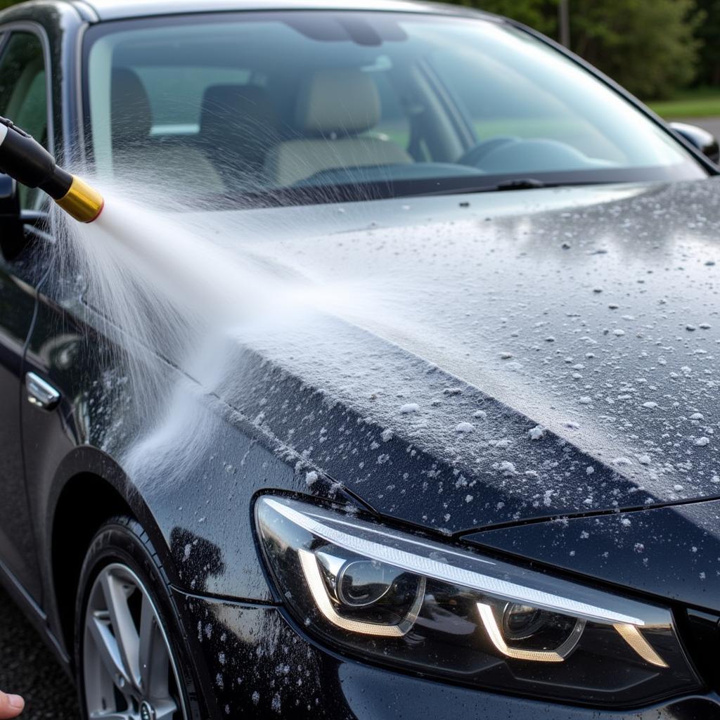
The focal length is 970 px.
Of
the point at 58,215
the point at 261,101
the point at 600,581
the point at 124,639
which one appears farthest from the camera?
the point at 261,101

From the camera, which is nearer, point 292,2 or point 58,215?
point 58,215

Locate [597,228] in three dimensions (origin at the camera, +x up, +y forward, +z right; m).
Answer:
(0.30, 2.25, 0.55)

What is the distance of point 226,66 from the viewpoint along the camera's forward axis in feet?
9.14

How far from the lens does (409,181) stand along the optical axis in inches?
103

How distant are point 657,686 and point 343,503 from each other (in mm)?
454

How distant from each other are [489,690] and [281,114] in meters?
1.90

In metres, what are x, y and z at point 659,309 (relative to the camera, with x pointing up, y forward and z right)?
(0.09, 1.73, 0.53)

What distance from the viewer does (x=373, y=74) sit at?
3.09 m

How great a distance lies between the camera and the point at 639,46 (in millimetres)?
54375

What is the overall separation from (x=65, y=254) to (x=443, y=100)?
173 cm

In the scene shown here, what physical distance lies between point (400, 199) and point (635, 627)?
1546 mm

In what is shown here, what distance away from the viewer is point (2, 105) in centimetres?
296

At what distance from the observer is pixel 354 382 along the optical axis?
1488 millimetres

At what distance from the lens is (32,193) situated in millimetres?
2439

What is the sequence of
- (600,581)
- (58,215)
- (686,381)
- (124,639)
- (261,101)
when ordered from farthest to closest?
(261,101) → (58,215) → (124,639) → (686,381) → (600,581)

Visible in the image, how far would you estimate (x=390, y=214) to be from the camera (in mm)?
2389

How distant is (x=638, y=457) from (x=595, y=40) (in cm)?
5748

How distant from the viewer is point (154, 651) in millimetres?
1631

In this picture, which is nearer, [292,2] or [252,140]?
[252,140]

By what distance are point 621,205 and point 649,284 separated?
0.68 metres

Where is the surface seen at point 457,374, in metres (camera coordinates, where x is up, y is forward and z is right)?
(-0.02, 1.50, 0.15)
